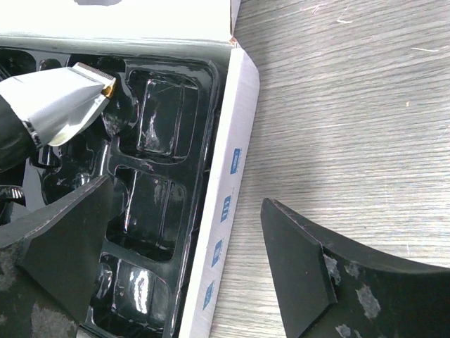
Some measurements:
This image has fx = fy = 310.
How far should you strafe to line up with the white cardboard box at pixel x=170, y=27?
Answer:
0.3 inches left
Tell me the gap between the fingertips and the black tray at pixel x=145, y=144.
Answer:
2.4 inches
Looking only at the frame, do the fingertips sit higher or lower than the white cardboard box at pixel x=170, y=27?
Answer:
lower
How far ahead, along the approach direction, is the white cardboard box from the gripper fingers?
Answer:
3.5 inches
